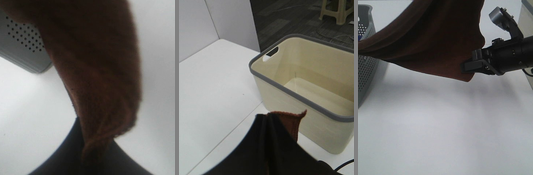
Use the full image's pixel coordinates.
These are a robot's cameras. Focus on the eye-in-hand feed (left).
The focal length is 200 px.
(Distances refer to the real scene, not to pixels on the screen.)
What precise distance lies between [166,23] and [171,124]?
14.1 centimetres

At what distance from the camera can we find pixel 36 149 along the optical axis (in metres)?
0.32

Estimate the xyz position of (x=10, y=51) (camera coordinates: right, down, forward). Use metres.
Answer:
(-0.119, -0.057, 0.308)

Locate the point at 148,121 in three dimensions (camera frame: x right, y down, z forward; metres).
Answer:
(0.074, 0.041, 0.244)

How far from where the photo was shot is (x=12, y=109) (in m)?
0.38

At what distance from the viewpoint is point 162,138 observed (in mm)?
230

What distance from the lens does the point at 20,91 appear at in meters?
0.39

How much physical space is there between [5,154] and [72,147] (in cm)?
31.1

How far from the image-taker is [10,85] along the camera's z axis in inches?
16.19

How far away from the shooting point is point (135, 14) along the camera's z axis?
1.022 feet

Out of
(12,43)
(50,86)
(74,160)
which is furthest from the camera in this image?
(50,86)

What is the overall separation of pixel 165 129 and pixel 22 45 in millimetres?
238

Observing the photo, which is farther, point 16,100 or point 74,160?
point 16,100

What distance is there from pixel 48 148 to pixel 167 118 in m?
0.18

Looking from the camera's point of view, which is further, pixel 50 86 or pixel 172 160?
pixel 50 86

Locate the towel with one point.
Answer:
(94, 70)

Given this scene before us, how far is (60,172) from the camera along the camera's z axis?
0.07 meters

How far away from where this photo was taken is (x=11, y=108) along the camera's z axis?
15.11 inches
